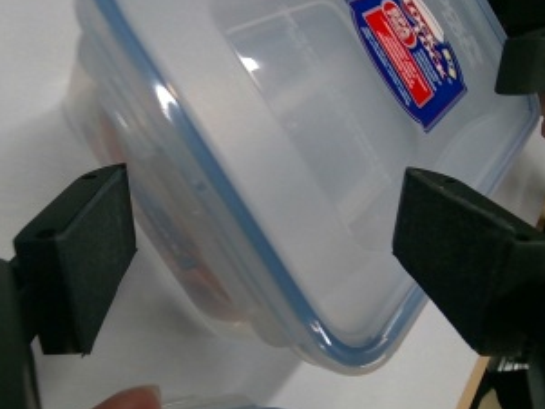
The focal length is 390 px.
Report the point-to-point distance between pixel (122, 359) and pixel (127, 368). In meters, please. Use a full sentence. The actual distance between pixel (122, 359) and pixel (127, 368) is close to 0.004 metres.
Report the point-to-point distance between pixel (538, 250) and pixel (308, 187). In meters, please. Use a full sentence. The actual distance between pixel (538, 250) and pixel (308, 187) is close to 0.049 metres.
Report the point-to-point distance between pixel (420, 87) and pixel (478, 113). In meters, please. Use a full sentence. The actual distance between pixel (420, 87) and pixel (478, 113) is close to 0.038 metres.
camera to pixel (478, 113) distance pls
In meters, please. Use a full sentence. Along the camera's viewing axis, pixel (478, 113) is 0.160 metres out.
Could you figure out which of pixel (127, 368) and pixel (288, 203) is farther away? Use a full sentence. Between pixel (127, 368) and pixel (288, 203), the one lying at greater depth is pixel (127, 368).
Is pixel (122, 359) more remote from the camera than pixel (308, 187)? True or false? True
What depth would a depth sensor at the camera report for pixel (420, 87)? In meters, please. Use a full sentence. The camera is separated from pixel (420, 87) by 0.137 metres.
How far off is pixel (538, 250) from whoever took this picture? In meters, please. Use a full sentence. The distance from the camera to pixel (538, 250) is 0.074 metres.
